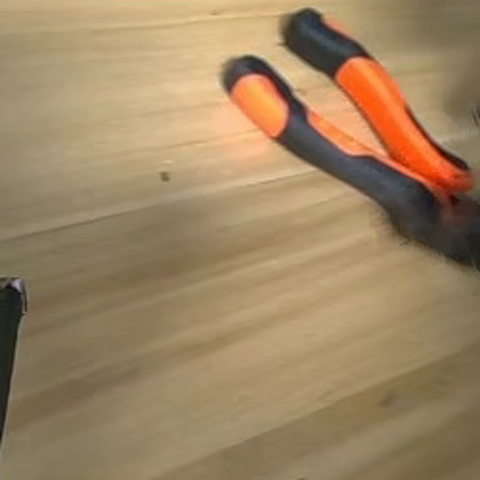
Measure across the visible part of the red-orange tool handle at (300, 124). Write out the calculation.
Actual size ≈ 9.4 cm
Opposite edges: (224, 68), (435, 223)
Size in pixels = √((435 − 224)² + (223 − 68)²) = 262 px
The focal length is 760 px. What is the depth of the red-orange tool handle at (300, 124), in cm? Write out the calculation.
Depth = focal length × actual size ÷ size in pixels = 760 × 9.4 ÷ 262 = 27.3 cm
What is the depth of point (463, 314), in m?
0.273
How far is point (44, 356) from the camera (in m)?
0.215
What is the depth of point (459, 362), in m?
0.264
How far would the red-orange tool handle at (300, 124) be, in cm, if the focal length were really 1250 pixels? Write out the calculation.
Depth = focal length × actual size ÷ size in pixels = 1250 × 9.4 ÷ 262 = 44.8 cm
